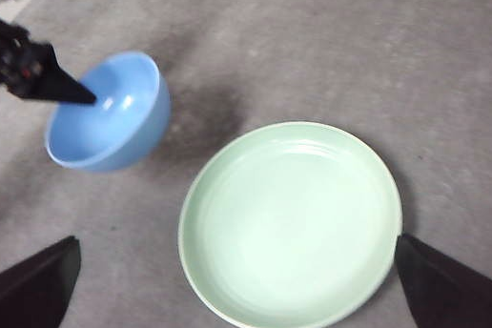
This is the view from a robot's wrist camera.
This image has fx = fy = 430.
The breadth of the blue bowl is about 13.5 centimeters.
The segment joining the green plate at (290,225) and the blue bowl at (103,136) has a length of 22.7 centimeters.
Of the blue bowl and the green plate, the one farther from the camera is the blue bowl.
